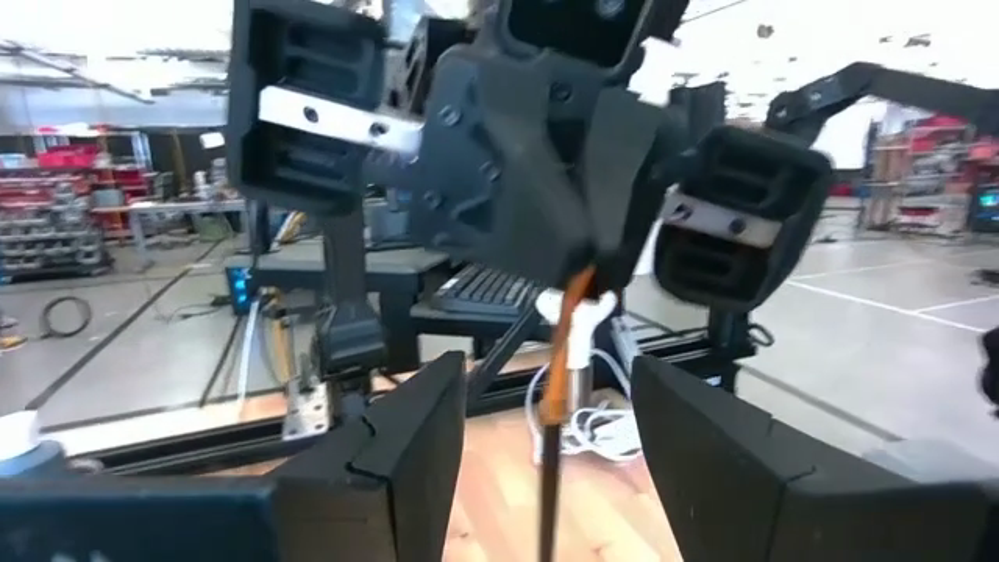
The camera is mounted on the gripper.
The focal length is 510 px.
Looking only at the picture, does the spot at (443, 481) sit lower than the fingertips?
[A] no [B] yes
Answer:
[B] yes
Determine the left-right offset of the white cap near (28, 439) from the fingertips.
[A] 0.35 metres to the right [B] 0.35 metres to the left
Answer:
[B] 0.35 metres to the left
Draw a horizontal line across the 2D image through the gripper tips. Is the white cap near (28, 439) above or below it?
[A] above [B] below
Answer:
[B] below
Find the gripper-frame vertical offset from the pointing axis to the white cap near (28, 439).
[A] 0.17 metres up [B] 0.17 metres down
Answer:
[B] 0.17 metres down
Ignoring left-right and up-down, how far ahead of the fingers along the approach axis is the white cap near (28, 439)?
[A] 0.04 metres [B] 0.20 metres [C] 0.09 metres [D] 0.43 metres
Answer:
[B] 0.20 metres
